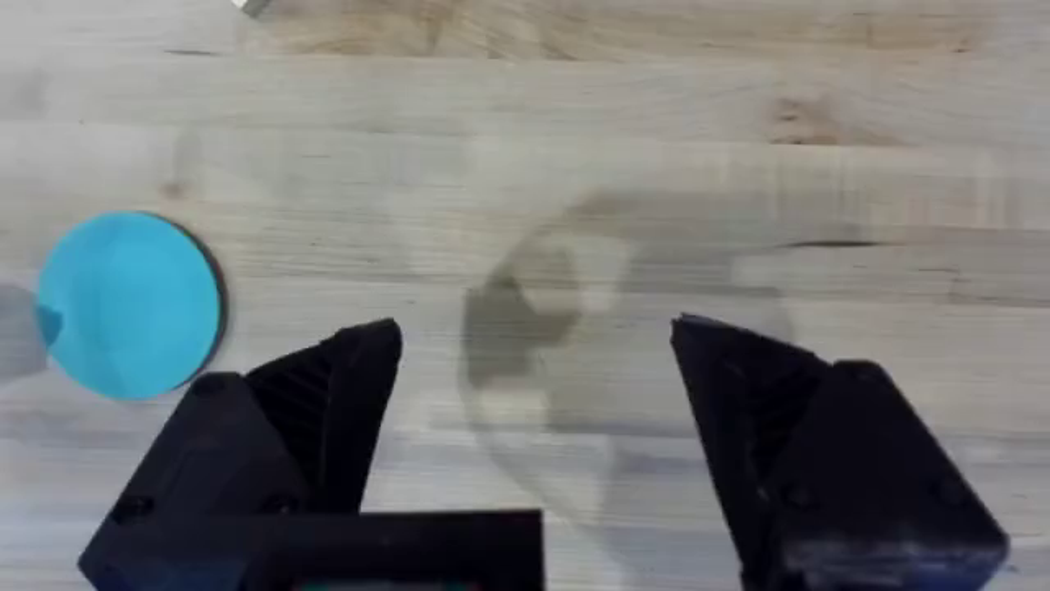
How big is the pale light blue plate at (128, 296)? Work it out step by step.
Actual size ≈ 11.5 cm
Edges: (130, 212), (130, 398)
Size in pixels = 398 - 212 = 186 px
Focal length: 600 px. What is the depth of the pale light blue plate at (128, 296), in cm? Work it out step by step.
Distance = focal length × actual size / size in pixels = 600 × 11.5 / 186 = 37.1 cm
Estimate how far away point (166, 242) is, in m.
0.37
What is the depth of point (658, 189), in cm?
35.9
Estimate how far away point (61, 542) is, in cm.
38.7
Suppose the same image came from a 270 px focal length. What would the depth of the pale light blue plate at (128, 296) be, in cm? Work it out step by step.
Distance = focal length × actual size / size in pixels = 270 × 11.5 / 186 = 16.7 cm
